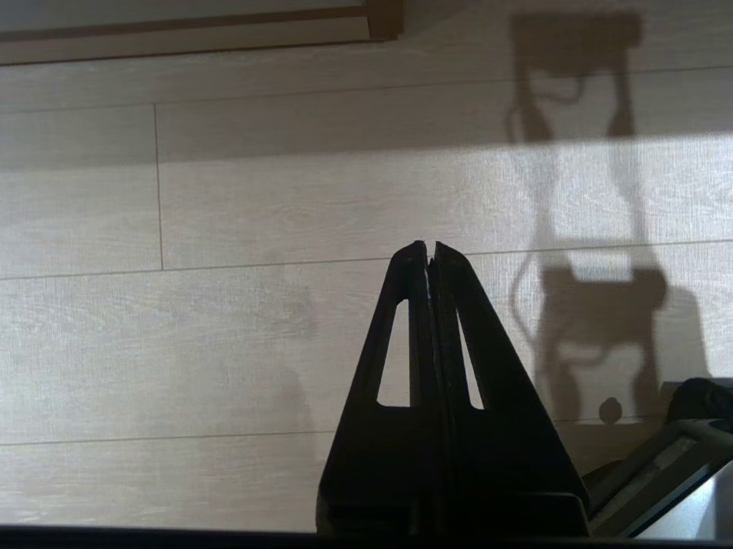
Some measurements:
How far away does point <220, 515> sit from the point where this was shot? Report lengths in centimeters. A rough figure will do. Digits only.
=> 58
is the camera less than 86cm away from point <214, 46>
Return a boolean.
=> true
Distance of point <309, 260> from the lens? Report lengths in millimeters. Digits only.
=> 577
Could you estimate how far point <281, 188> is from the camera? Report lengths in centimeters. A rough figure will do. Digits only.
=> 58
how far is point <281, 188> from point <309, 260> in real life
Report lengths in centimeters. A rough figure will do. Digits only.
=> 9
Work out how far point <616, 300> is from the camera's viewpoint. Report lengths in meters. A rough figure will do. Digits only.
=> 0.55
